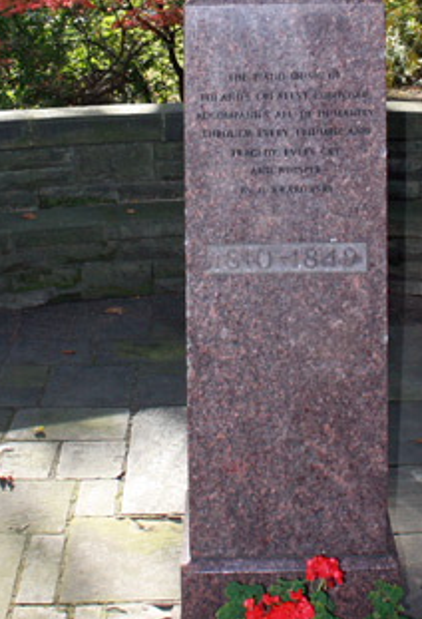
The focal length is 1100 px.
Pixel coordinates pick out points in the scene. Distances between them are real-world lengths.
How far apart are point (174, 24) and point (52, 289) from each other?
5879 mm

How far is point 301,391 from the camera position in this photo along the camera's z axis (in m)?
3.65

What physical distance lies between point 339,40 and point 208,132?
497 millimetres

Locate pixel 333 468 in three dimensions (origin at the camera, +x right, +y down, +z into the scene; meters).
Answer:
(0.41, 0.53, 3.74)

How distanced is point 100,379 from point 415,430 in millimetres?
1771

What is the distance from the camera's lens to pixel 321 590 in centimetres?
340

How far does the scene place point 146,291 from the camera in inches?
294

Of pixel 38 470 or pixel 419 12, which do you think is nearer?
pixel 38 470

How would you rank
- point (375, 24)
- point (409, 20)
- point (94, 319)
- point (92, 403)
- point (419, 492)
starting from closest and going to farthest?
point (375, 24) → point (419, 492) → point (92, 403) → point (94, 319) → point (409, 20)

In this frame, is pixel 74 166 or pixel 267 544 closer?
pixel 267 544

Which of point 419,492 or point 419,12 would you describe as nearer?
point 419,492

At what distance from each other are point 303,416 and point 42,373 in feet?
9.54

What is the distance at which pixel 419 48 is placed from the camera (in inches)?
686

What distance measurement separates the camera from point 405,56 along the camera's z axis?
16.0 meters

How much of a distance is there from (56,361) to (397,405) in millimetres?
1979

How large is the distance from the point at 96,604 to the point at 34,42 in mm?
11981

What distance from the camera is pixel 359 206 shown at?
344 centimetres

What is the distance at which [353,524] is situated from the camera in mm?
3799

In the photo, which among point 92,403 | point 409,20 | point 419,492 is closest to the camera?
point 419,492

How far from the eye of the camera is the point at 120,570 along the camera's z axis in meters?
4.51

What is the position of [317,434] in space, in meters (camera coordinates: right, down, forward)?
(0.35, 0.41, 3.70)

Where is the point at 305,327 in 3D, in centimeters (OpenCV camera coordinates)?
(31, 6, 358)

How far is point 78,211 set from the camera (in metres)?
7.41
